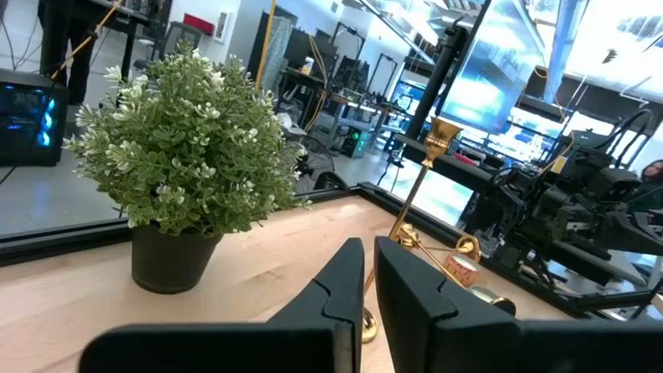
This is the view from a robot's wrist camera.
estimated depth of the point at <112, 23>: 2.3 metres
straight-line distance the point at <242, 141> to the point at <63, 38>: 2.4 metres
distance from the point at <309, 72> to the point at <328, 108>: 0.4 metres
distance from camera to the point at <309, 72>: 3.5 metres
the point at <10, 224> camera range: 1.4 metres
estimated depth of the point at <328, 108>: 3.7 metres
the point at <294, 105> depth from viewpoint: 3.6 metres
